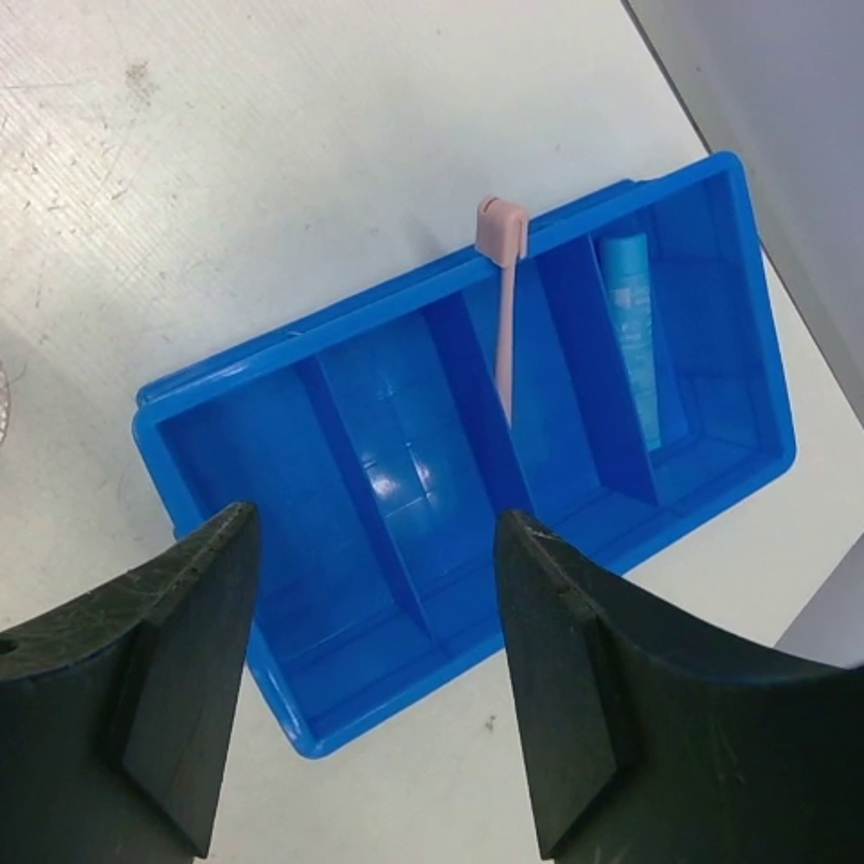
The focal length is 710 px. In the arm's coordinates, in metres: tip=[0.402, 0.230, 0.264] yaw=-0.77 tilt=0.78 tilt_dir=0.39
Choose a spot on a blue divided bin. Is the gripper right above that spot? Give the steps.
Blue divided bin: pixel (353, 629)
Where the gripper would land: (205, 388)
Gap right in the image: about 0.082 m
Gap up in the image: about -0.150 m
Image right, in the arm's axes = (cos(yaw), sin(yaw)) = (cos(-0.77), sin(-0.77)) = (0.718, -0.696)
Image up, in the arm's axes = (-sin(yaw), cos(yaw)) = (0.696, 0.718)
Move = gap right * image right + gap up * image up = 0.082 * (0.718, -0.696) + (-0.150) * (0.696, 0.718) = (-0.046, -0.165) m
New position = tip + move = (0.402, 0.230) + (-0.046, -0.165) = (0.356, 0.065) m
Length of the move = sqrt((-0.046)^2 + (-0.165)^2) = 0.171 m
Lined up (within 0.02 m)? 0.171 >= 0.02, so no
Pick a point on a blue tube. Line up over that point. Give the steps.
Blue tube: pixel (621, 256)
Where the gripper would land: (205, 388)
Gap right in the image: about 0.246 m
Gap up in the image: about 0.075 m
Image right, in the arm's axes = (cos(yaw), sin(yaw)) = (cos(-0.77), sin(-0.77)) = (0.718, -0.696)
Image up, in the arm's axes = (-sin(yaw), cos(yaw)) = (0.696, 0.718)
Move = gap right * image right + gap up * image up = 0.246 * (0.718, -0.696) + 0.075 * (0.696, 0.718) = (0.229, -0.117) m
New position = tip + move = (0.402, 0.230) + (0.229, -0.117) = (0.631, 0.113) m
Length of the move = sqrt(0.229^2 + (-0.117)^2) = 0.257 m
Lined up already (within 0.02 m)? 0.257 >= 0.02, so no
